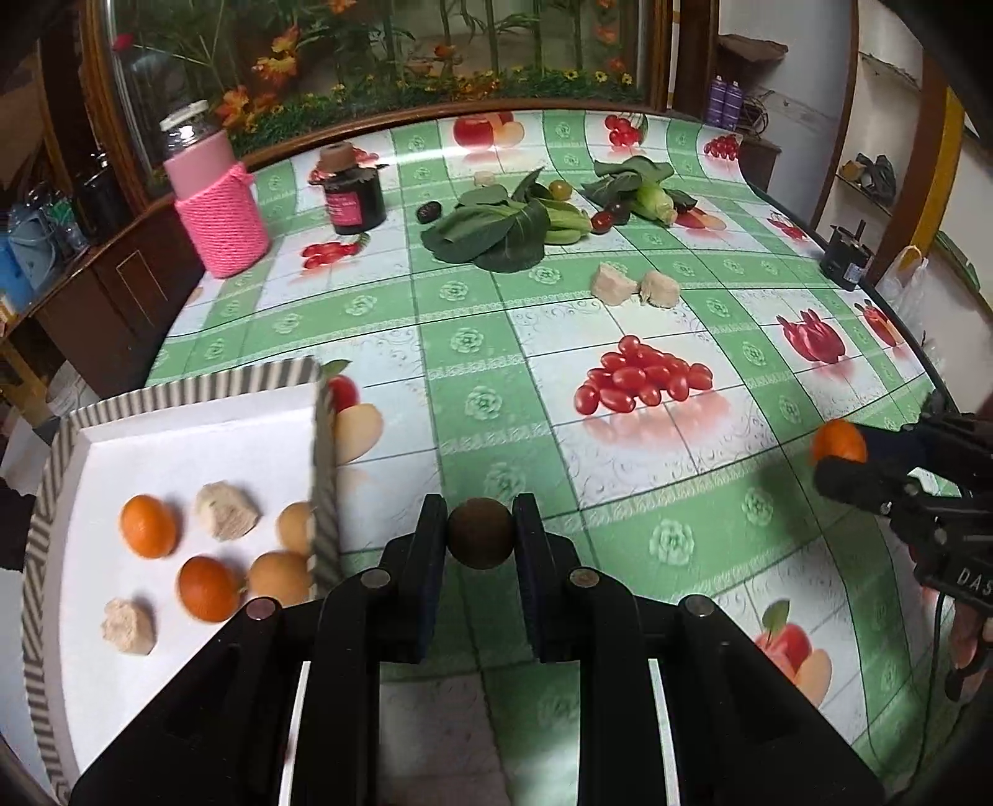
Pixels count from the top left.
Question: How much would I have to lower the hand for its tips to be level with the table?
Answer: about 3.7 centimeters

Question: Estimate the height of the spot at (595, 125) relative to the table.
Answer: about 6.0 centimeters

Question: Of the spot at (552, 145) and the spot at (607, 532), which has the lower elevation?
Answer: the spot at (607, 532)

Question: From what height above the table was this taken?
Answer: about 16.3 centimeters

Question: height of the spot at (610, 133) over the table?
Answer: about 5.0 centimeters

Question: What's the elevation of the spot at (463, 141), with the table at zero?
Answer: about 4.1 centimeters

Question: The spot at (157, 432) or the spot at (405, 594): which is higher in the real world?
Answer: the spot at (405, 594)

